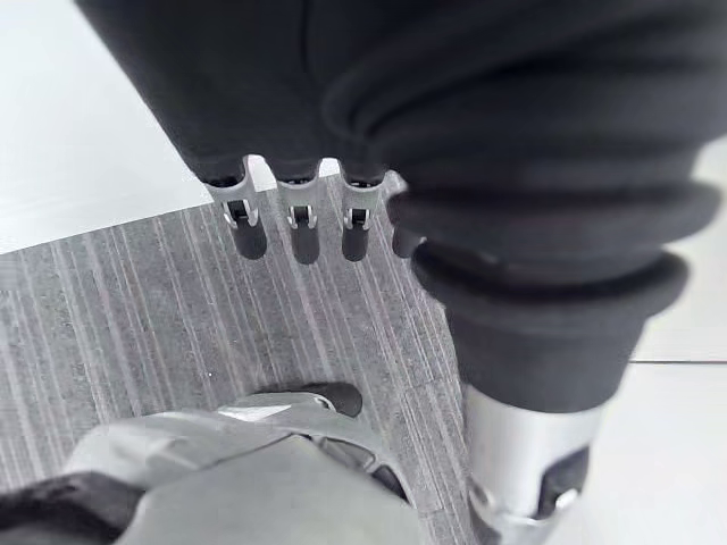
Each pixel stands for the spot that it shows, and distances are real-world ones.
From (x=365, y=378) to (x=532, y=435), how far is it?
52.3 centimetres

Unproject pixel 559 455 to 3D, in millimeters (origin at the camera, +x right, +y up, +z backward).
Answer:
(37, -35, -69)

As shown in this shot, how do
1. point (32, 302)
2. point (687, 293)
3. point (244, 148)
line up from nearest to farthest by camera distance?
point (244, 148), point (687, 293), point (32, 302)

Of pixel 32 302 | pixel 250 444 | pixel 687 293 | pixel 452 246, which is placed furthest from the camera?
pixel 32 302

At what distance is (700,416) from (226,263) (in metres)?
0.590

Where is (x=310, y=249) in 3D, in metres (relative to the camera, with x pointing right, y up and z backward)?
(-0.041, 0.020, -0.218)

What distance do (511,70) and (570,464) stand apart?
77 mm

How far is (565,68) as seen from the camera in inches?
1.58

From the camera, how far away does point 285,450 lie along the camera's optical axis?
0.369ft

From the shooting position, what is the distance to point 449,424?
0.584 meters

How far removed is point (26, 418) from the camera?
1.605 feet

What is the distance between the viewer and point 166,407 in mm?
519

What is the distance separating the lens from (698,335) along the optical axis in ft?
0.890

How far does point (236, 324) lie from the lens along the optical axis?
54.0cm

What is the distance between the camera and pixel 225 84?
0.197ft

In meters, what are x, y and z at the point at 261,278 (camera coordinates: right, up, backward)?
(-0.182, 0.004, -0.551)

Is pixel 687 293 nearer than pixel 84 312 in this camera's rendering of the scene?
Yes

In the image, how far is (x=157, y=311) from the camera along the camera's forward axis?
525 mm

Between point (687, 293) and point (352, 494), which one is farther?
point (687, 293)

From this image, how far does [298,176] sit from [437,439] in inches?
21.71

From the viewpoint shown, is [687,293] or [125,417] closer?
[687,293]

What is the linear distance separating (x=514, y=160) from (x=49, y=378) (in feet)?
2.265

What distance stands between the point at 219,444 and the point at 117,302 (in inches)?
21.22
